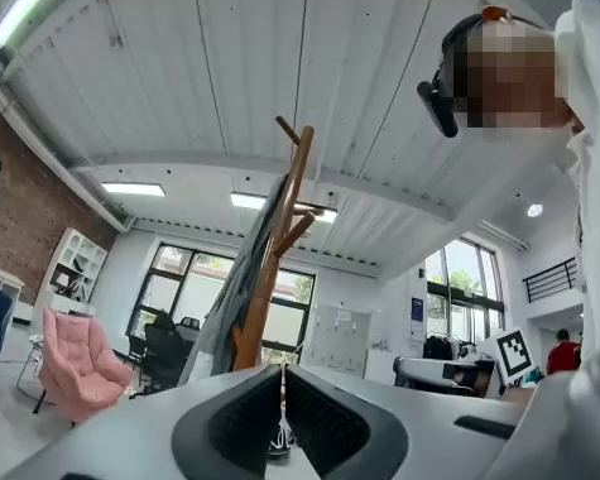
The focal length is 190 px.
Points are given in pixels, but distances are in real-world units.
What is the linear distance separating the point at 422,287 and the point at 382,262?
1124mm

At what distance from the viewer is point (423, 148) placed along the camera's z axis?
1.606 m

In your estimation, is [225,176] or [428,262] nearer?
[225,176]

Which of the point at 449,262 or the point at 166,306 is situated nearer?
the point at 166,306

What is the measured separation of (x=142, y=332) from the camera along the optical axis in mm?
2843

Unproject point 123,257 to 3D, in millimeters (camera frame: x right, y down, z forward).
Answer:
(-3892, 242, 3228)

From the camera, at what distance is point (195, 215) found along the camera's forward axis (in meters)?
3.304

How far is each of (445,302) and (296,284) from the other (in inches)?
135.38

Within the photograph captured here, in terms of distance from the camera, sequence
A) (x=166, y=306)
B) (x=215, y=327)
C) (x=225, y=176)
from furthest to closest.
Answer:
1. (x=166, y=306)
2. (x=225, y=176)
3. (x=215, y=327)

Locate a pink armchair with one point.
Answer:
(80, 368)

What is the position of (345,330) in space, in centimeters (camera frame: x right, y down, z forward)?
(73.9, 139.8, 276.6)

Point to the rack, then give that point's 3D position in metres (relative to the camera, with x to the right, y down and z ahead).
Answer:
(262,287), at (-0.060, 0.075, 0.294)

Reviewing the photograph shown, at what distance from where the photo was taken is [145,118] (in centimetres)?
163.1

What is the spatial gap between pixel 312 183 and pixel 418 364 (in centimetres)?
201.0

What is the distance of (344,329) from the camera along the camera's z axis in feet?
9.102

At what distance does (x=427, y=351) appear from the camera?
2.967 metres

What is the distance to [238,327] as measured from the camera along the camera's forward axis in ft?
1.011

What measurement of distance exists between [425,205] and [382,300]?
2.088 meters

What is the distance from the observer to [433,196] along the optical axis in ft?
6.707
